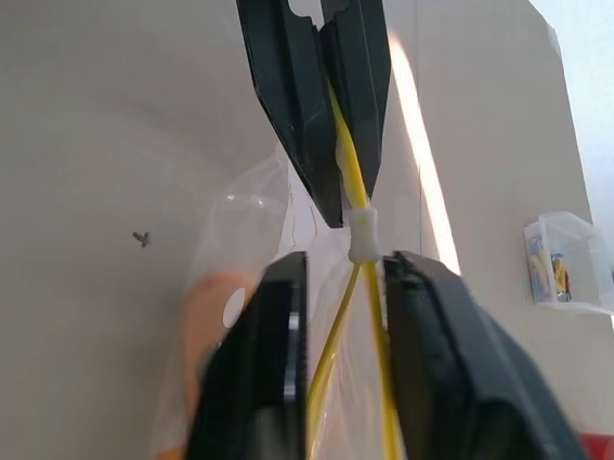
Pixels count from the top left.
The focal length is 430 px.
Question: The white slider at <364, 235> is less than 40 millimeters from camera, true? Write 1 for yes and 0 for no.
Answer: 0

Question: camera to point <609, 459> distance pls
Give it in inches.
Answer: 14.6 inches

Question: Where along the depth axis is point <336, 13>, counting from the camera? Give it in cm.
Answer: 10.1 centimeters

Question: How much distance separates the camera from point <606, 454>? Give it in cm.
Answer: 37.2 centimeters

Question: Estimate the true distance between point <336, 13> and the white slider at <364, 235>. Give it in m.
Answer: 0.054 meters

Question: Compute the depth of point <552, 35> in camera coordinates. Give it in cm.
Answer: 75.6 centimeters

